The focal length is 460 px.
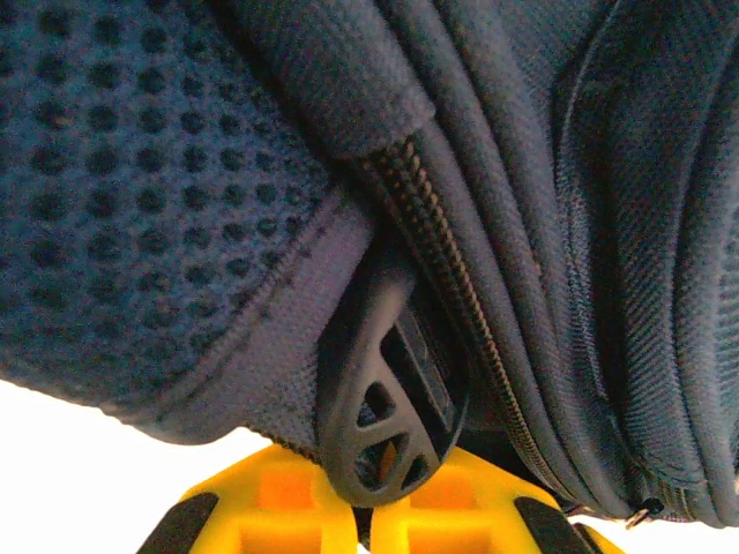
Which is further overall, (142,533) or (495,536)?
(142,533)

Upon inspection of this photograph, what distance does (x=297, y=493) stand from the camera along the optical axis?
71 mm

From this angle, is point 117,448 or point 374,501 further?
point 117,448

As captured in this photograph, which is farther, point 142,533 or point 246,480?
point 142,533

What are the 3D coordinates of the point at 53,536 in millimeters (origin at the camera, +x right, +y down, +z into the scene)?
(-91, 75, 132)

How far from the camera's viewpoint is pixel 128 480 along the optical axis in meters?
0.140

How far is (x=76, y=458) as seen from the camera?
130 millimetres

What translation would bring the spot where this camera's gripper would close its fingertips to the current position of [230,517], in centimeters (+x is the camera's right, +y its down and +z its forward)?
(-1.8, -0.4, -3.5)

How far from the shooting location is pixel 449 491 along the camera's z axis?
0.234ft

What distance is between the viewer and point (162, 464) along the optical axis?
145 millimetres

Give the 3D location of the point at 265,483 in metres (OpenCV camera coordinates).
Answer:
(-0.015, 0.031, 0.069)

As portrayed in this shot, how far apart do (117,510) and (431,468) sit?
0.123 meters

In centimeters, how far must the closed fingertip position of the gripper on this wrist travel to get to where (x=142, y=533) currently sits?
10.2

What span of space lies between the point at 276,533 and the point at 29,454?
0.339 feet

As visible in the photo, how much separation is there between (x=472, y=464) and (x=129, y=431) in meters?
0.110

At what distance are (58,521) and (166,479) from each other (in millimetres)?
30

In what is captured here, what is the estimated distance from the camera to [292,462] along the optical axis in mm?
73

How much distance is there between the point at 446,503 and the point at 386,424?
0.024m

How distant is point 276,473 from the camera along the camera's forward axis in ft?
0.234

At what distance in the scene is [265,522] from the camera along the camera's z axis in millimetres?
59

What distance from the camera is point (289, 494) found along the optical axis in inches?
2.83

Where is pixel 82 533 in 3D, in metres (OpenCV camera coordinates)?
(-0.085, 0.077, 0.137)

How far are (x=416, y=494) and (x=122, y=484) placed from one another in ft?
0.361

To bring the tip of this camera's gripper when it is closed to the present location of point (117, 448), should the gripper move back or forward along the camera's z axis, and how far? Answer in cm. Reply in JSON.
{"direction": "forward", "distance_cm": 4.2}
